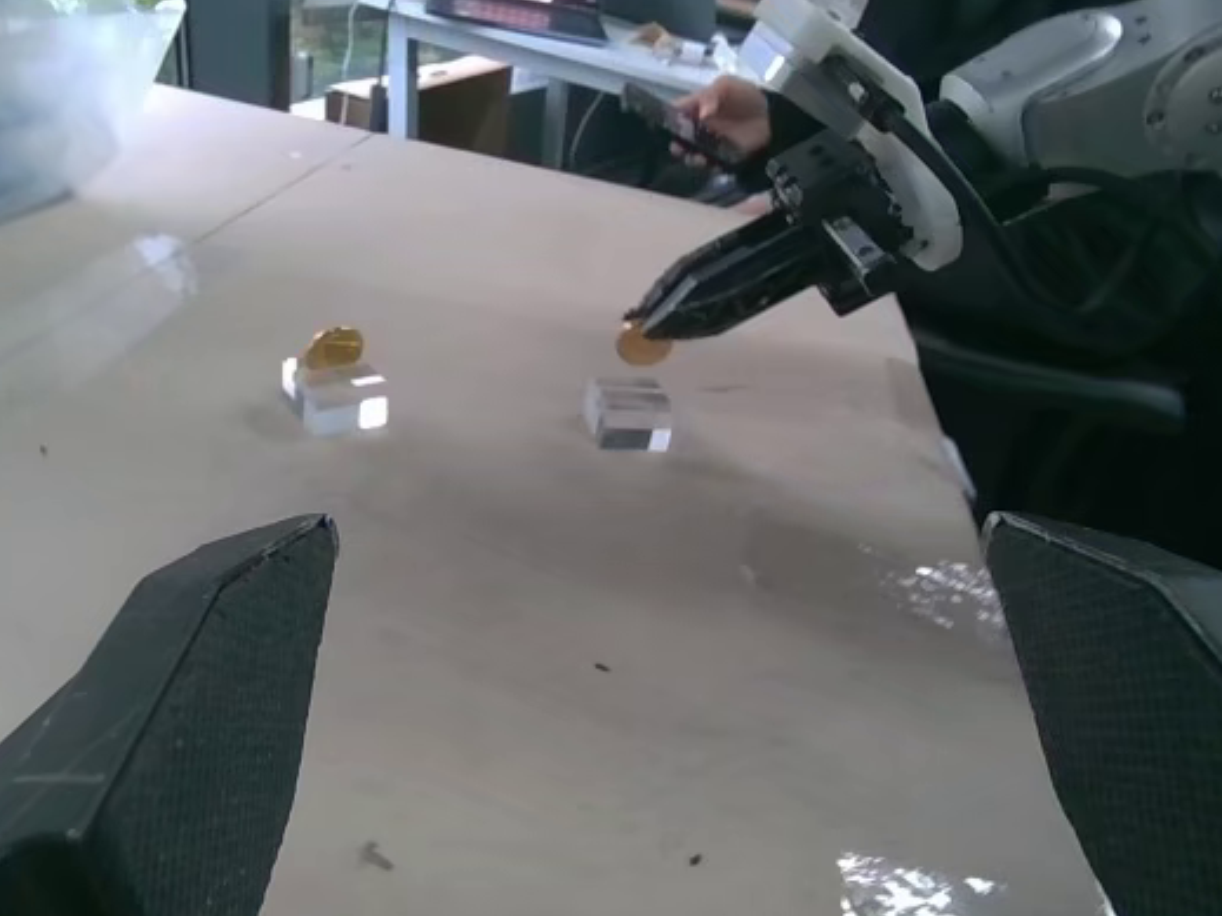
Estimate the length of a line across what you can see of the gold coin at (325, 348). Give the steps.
Actual size ~ 2.2 cm
Endpoints: (303, 351), (364, 344)
Size in pixels = sqrt((364 - 303)**2 + (351 - 344)**2) = 61 px
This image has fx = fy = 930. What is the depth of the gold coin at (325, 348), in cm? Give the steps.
Depth = focal length * actual size / size in pixels = 930 * 2.2 / 61 = 33.5 cm
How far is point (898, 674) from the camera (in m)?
0.280
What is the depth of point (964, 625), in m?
0.306
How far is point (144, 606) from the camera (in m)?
0.074
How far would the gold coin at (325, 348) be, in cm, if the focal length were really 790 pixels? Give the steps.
Depth = focal length * actual size / size in pixels = 790 * 2.2 / 61 = 28.5 cm
